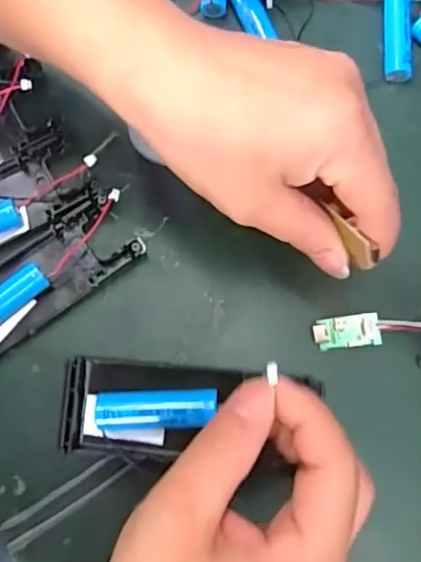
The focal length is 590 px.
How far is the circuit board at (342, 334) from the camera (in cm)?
28.7
